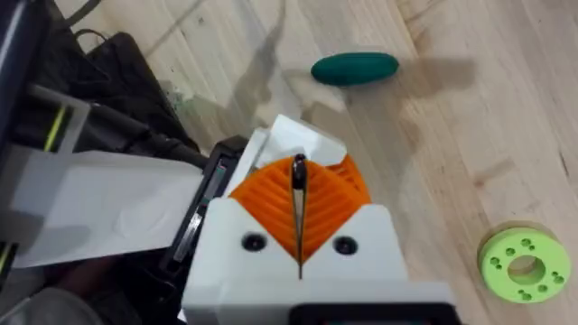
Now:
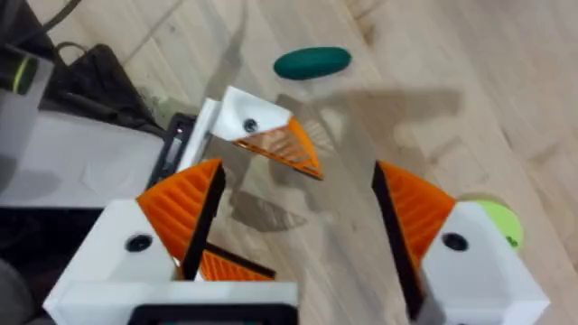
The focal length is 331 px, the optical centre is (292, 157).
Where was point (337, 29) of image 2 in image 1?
[385, 32]
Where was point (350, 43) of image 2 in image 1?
[398, 49]
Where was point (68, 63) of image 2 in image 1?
[86, 51]
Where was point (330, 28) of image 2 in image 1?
[377, 31]
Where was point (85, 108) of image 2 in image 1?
[112, 123]
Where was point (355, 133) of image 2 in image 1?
[395, 147]
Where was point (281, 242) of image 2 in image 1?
hidden
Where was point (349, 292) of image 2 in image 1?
hidden
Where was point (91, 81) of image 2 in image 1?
[111, 74]
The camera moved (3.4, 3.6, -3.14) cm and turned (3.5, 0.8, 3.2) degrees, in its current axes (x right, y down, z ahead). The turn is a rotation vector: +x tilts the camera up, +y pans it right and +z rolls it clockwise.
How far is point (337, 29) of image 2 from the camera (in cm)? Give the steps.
In image 1: (385, 32)
Lens distortion: small
Corrected for the turn = (385, 32) rotated by (-3.5, -0.8, -3.2) degrees = (372, 50)
Disparity in x = 372 - 337 = 35 px
Pixels from centre = 372 - 292 = 80 px
Depth = (focal length * move right - pixels from centre * move ahead) / disparity = (331 * 3.4 - 80 * (-3.14)) / 35 = (1125.4 - (-251.2)) / 35 = 1376.6 / 35 = 39.3 cm
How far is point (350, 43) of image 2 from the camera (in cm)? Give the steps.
In image 1: (398, 49)
Lens distortion: small
Corrected for the turn = (398, 49) rotated by (-3.5, -0.8, -3.2) degrees = (386, 66)
Disparity in x = 386 - 350 = 36 px
Pixels from centre = 386 - 292 = 94 px
Depth = (focal length * move right - pixels from centre * move ahead) / disparity = (331 * 3.4 - 94 * (-3.14)) / 36 = (1125.4 - (-295.16)) / 36 = 1420.56 / 36 = 39.5 cm
